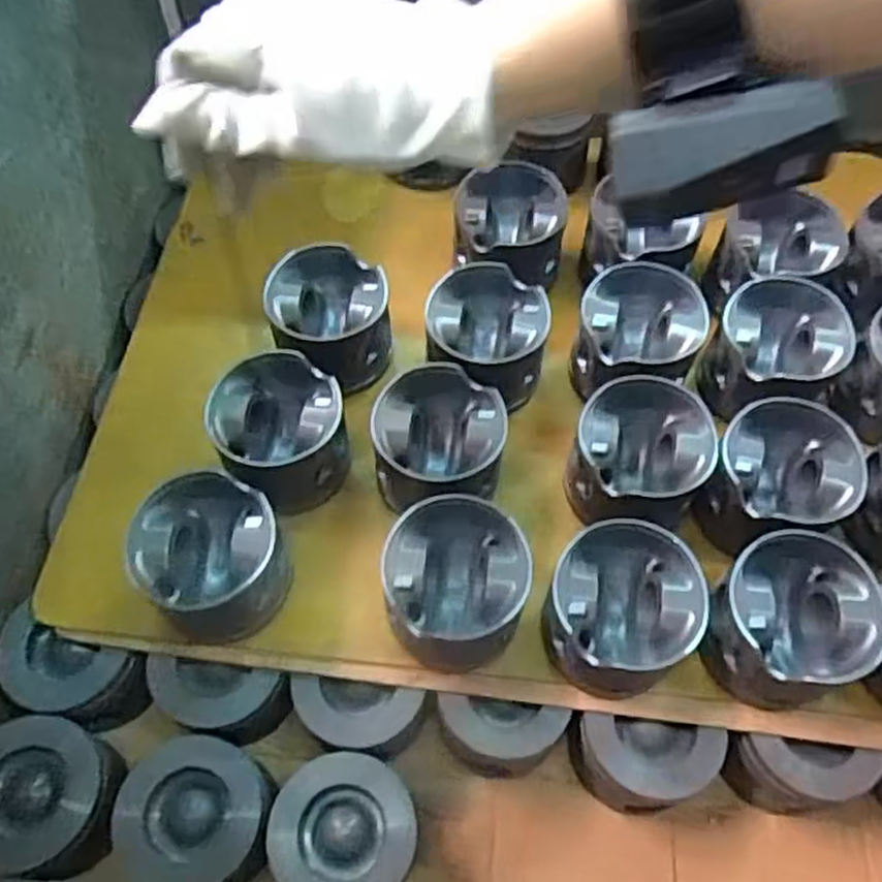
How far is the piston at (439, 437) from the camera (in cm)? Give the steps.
Endpoints: (439, 362), (439, 495)
Actual span ≈ 9.1 cm
Apparent span = 495 - 362 = 133 px
Focal length ≈ 780 px
Depth = focal length · actual span / apparent span = 780 · 9.1 / 133 = 53.4 cm
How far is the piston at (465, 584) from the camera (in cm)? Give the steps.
Endpoints: (456, 494), (456, 674)
Actual span ≈ 11.4 cm
Apparent span = 674 - 494 = 180 px
Depth = focal length · actual span / apparent span = 780 · 11.4 / 180 = 49.4 cm
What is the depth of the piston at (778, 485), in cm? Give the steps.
Endpoints: (694, 498), (864, 498)
Actual span ≈ 11.4 cm
Apparent span = 864 - 694 = 170 px
Depth = focal length · actual span / apparent span = 780 · 11.4 / 170 = 52.3 cm
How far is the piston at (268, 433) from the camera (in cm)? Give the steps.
Endpoints: (280, 350), (280, 514)
Actual span ≈ 11.5 cm
Apparent span = 514 - 350 = 164 px
Depth = focal length · actual span / apparent span = 780 · 11.5 / 164 = 54.7 cm
